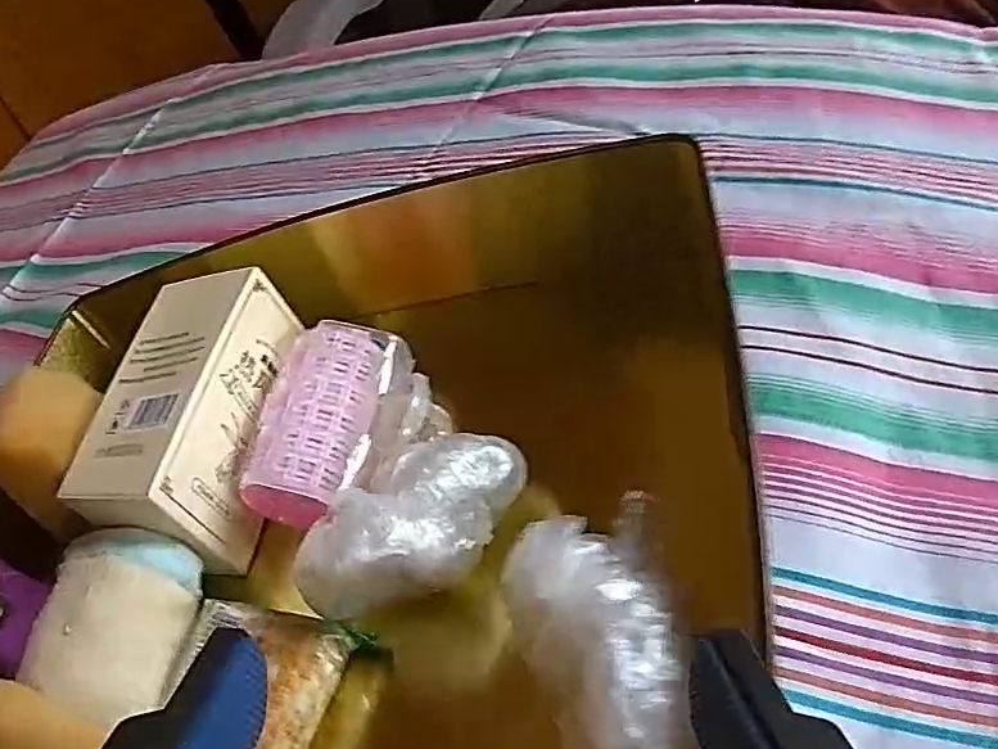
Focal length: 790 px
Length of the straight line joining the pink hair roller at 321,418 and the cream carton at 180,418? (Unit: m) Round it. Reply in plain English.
The distance from the pink hair roller at 321,418 to the cream carton at 180,418 is 0.05 metres.
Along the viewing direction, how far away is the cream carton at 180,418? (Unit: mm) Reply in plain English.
The estimated depth of the cream carton at 180,418 from the camera is 234 millimetres.
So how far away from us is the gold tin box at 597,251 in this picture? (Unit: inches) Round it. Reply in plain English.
The range from the camera to the gold tin box at 597,251 is 10 inches.
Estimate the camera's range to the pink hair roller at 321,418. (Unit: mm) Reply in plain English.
The pink hair roller at 321,418 is at a depth of 240 millimetres.
